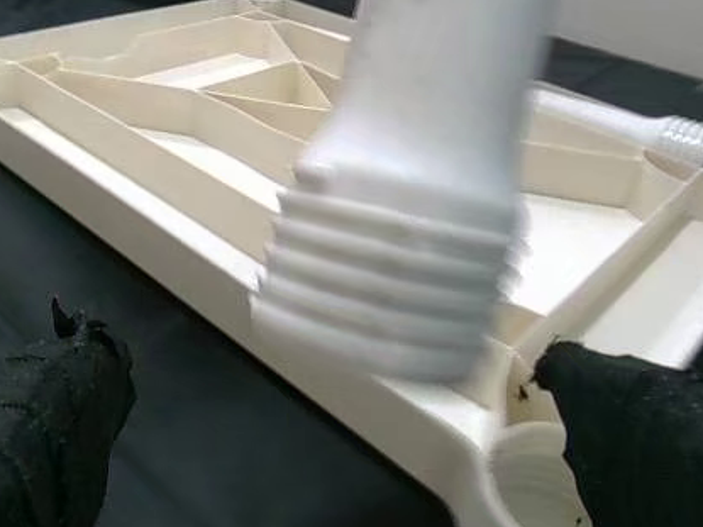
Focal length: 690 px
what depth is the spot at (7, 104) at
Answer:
0.477m
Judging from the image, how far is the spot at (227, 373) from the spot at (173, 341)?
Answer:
0.033m
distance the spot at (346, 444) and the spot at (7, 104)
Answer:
0.370m
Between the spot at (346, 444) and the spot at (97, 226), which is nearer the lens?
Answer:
The spot at (346, 444)
